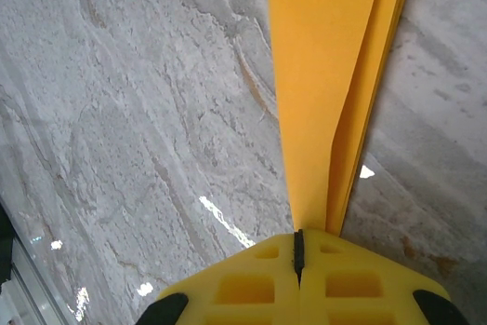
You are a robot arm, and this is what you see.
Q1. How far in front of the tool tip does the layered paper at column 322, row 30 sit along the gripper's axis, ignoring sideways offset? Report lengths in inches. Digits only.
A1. 0.5

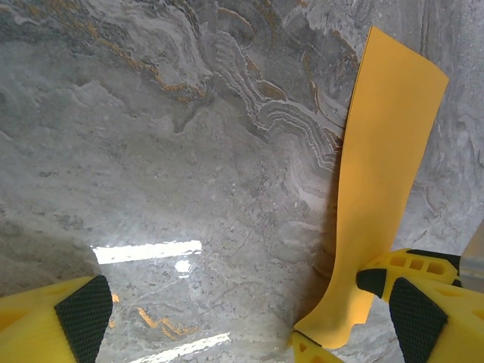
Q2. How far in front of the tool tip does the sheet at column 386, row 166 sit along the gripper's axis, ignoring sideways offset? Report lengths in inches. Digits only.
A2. 4.2

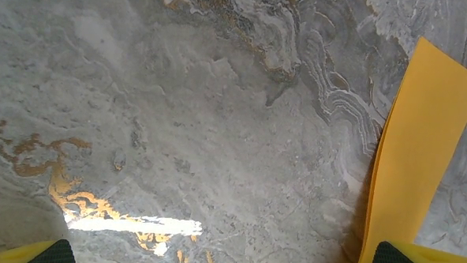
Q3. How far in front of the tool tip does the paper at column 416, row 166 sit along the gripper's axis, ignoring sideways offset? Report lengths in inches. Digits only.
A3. 4.5

